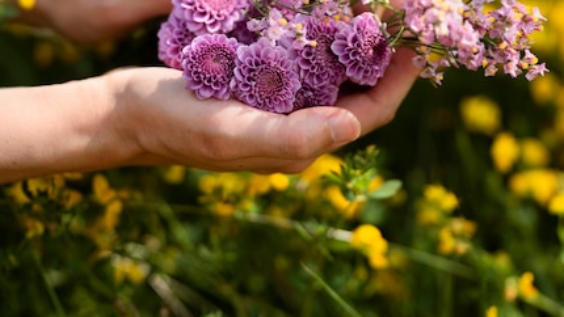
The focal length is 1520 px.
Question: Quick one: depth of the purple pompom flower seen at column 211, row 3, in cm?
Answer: around 90.6 centimeters

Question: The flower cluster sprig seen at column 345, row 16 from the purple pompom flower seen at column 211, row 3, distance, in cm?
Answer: around 8.7 centimeters

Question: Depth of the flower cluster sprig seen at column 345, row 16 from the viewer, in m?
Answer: around 0.874 meters

